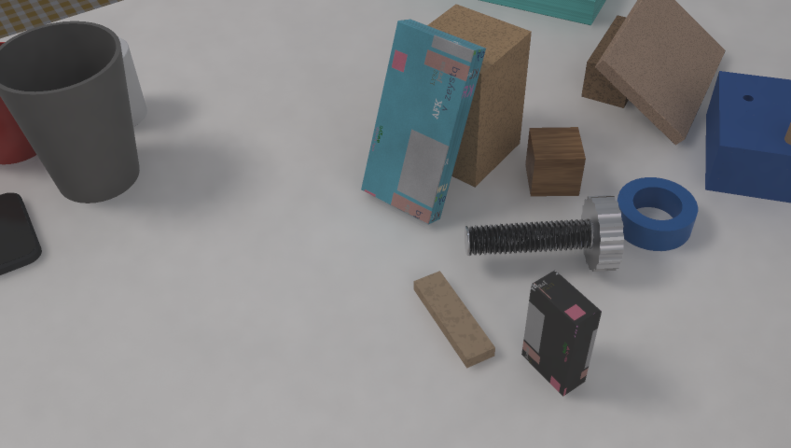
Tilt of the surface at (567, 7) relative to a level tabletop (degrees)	90°
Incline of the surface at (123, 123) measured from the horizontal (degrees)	83°
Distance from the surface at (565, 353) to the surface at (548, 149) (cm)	17 cm
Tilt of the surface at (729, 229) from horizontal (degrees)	0°
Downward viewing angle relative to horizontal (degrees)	45°
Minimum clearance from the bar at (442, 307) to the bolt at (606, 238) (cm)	2 cm
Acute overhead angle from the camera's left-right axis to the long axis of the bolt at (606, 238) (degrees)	3°
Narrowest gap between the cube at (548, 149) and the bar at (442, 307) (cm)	10 cm
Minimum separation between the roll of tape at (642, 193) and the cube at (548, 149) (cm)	3 cm
